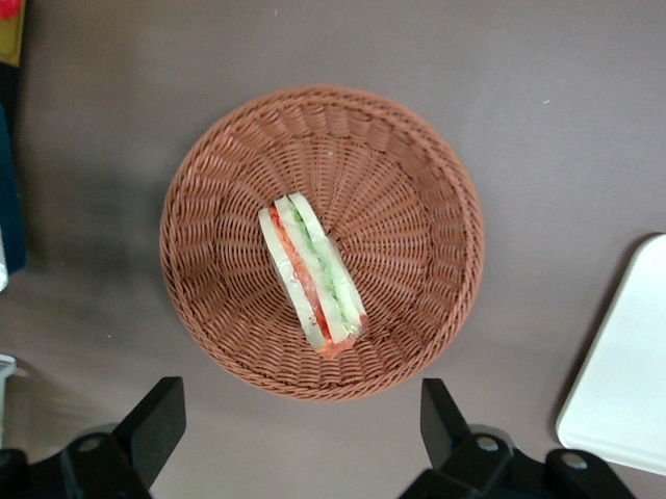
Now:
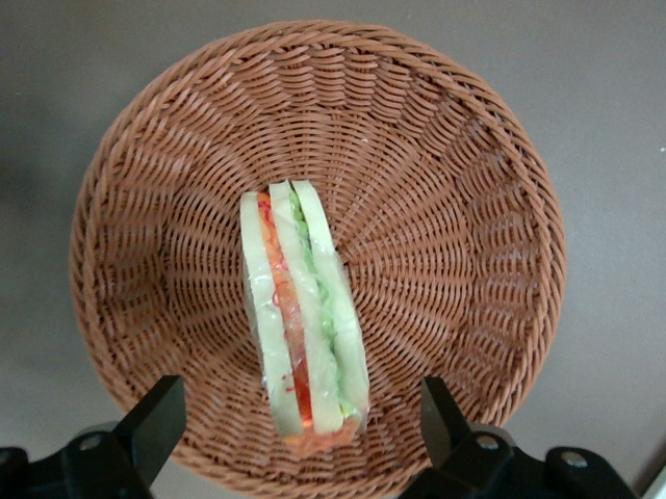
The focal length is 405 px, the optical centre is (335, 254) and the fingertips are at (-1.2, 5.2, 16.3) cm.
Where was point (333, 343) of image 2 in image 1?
[334, 292]
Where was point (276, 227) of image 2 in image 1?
[285, 229]
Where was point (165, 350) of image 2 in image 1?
[236, 323]
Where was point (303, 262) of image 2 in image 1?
[306, 248]
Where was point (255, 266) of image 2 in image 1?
[278, 258]
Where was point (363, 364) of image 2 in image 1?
[356, 301]
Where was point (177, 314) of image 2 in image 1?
[237, 299]
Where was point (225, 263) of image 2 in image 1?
[259, 258]
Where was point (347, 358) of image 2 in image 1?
[343, 299]
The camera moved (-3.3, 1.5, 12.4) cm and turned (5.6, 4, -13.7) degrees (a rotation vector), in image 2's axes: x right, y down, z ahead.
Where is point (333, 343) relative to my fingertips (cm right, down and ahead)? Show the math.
Match in image 1: (334, 292)
Lens distortion: small
Corrected for the turn = (334, 292) rotated by (-5.6, -4, 13.7) degrees = (292, 328)
Parallax in x = 292 - 333 = -41 px
Pixels from centre = 292 - 335 = -43 px
Depth = (focal length · move right - pixels from centre · move ahead) / parallax = (405 · (-3.3) - (-43) · 12.4) / (-41) = (-1336.5 - (-533.2)) / (-41) = -803.3 / (-41) = 19.6 cm
Right of the camera = (x - centre x) · depth / focal length = (333 - 335) · 19.6 / 405 = -0.1 cm
Down from the camera = (y - centre y) · depth / focal length = (343 - 254) · 19.6 / 405 = 4.3 cm
From the fingertips = (right, down, depth) - fingertips = (-0.1, 4.3, 19.6) - (-1.2, 5.2, 16.3) = (1.1, -0.9, 3.3) cm
Would closing now pinch that exact spot? no
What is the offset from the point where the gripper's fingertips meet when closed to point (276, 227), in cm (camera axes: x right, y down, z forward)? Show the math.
Match in image 1: (285, 229)
Lens distortion: small
Corrected for the turn = (285, 229) rotated by (-5.6, -4, 13.7) degrees = (259, 254)
Parallax in y = 254 - 227 = 27 px
Pixels from centre = 254 - 254 = 0 px
Depth = (focal length · move down - pixels from centre · move ahead) / parallax = (405 · 1.5 - 0 · 12.4) / 27 = (607.5 - 0) / 27 = 607.5 / 27 = 22.5 cm
Right of the camera = (x - centre x) · depth / focal length = (276 - 335) · 22.5 / 405 = -3.3 cm
Down from the camera = (y - centre y) · depth / focal length = (227 - 254) · 22.5 / 405 = -1.5 cm
From the fingertips = (right, down, depth) - fingertips = (-3.3, -1.5, 22.5) - (-1.2, 5.2, 16.3) = (-2.1, -6.7, 6.2) cm
Would closing now pinch that exact spot? no
